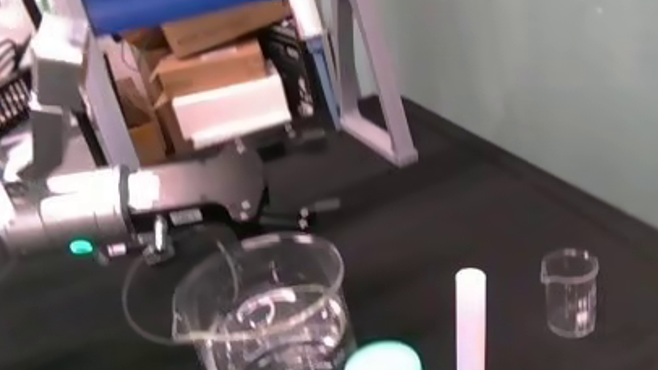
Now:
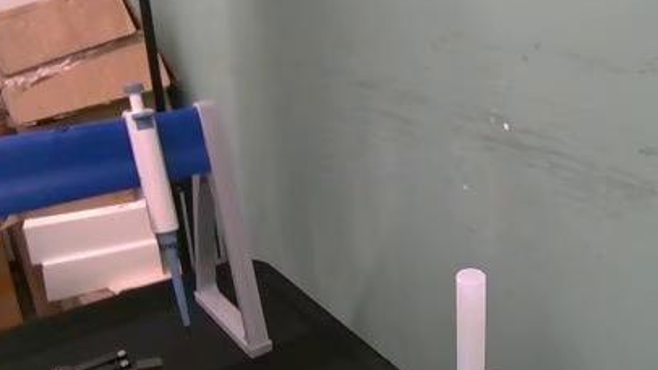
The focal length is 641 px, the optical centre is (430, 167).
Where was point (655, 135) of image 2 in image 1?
out of view
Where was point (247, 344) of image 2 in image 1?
[393, 154]
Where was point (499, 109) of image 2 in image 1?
out of view
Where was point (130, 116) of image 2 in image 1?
out of view
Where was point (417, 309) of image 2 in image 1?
[549, 149]
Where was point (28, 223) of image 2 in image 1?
[176, 100]
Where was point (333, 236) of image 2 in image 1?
[459, 88]
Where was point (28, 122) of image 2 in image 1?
hidden
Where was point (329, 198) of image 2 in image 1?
[454, 50]
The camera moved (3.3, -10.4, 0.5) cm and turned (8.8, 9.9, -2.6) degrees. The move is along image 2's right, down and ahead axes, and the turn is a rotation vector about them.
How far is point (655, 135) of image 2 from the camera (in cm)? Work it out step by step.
Same point in image 1: out of view, so can't triangulate
Depth ≈ 69.2 cm
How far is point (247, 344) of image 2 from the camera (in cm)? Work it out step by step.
Same point in image 1: (393, 154)
Lens distortion: small
Corrected for the turn = (393, 154) rotated by (-8.8, -9.9, 2.6) degrees = (277, 250)
Parallax in y = 250 − 344 = -94 px
Pixels from centre = 250 − 167 = 83 px
Depth = (focal length × move down − pixels from centre × move ahead) ÷ parallax = (641 × (-10.4) − 83 × 0.5) ÷ (-94) = (-6666.4 − 41.5) ÷ (-94) = -6707.9 ÷ (-94) = 71.4 cm
